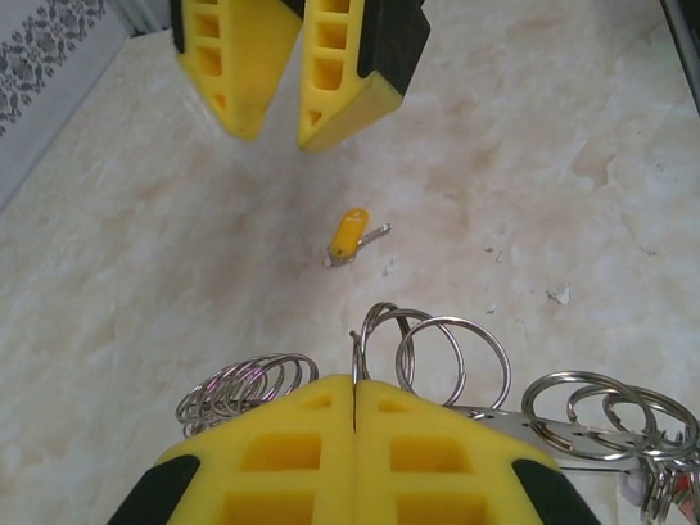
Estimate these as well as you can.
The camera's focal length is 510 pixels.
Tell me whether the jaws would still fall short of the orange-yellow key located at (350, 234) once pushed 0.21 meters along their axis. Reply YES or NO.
YES
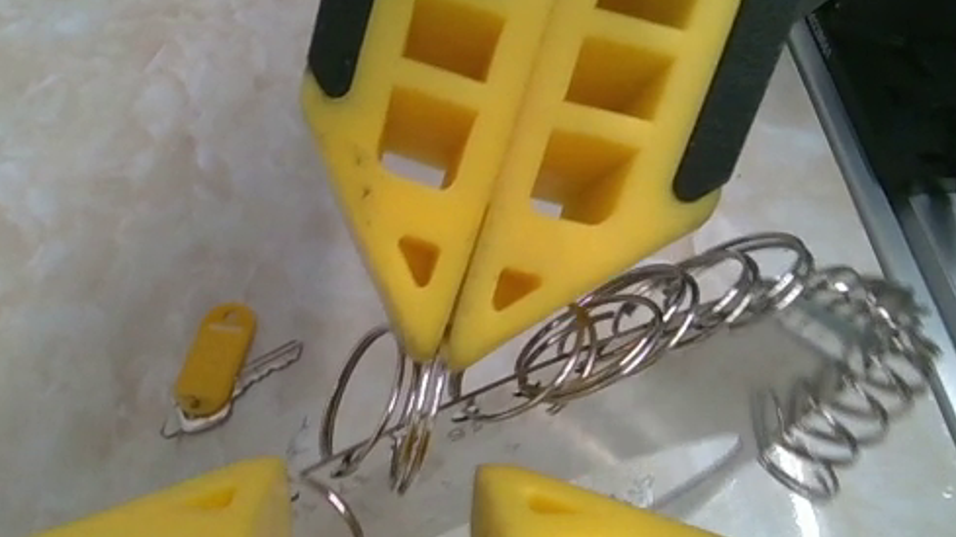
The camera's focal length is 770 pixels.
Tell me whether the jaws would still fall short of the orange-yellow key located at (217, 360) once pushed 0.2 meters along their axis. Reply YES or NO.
NO
